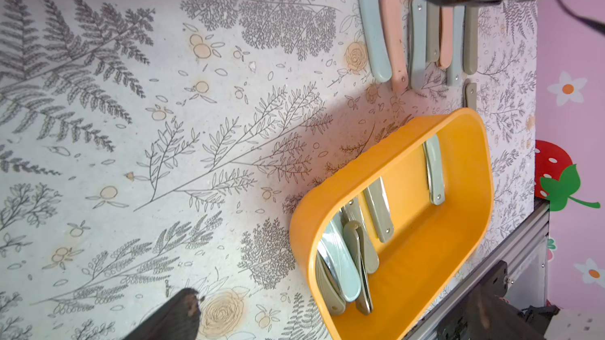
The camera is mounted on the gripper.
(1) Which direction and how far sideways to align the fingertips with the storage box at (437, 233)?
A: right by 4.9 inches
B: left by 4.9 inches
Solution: A
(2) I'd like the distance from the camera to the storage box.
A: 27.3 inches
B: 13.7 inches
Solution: B
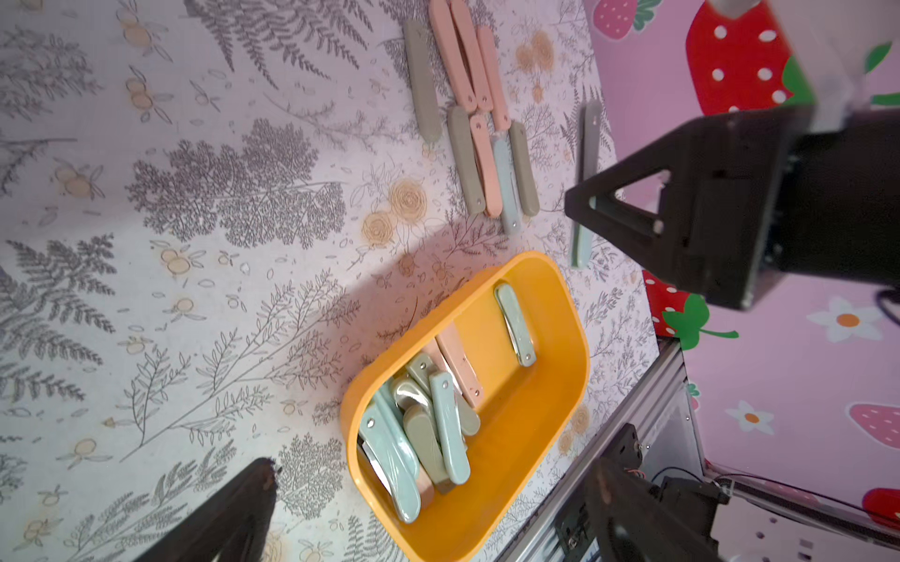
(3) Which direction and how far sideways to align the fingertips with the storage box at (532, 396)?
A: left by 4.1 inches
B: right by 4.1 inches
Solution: B
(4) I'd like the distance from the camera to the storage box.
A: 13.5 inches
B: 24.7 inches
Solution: A
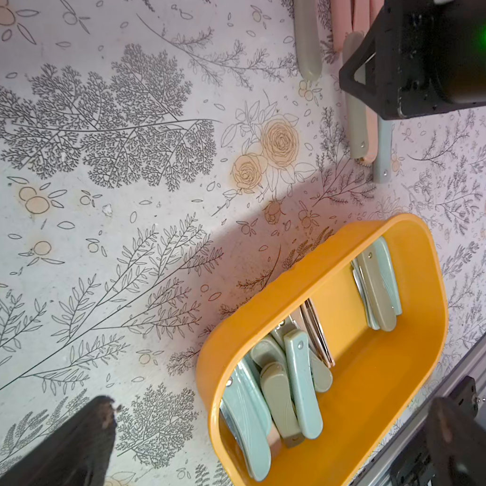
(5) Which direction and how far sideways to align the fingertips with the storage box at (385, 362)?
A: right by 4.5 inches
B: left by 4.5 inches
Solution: A
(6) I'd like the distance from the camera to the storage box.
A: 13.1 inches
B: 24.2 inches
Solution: A
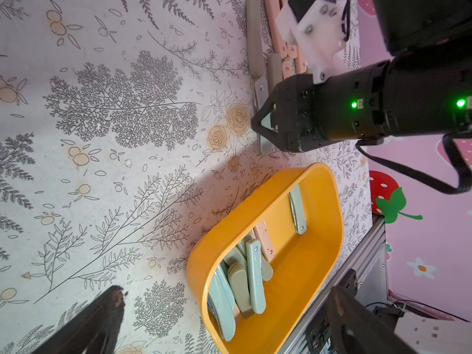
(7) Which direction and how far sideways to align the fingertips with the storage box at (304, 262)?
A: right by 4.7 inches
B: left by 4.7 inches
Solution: A
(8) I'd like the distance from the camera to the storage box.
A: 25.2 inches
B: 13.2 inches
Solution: B
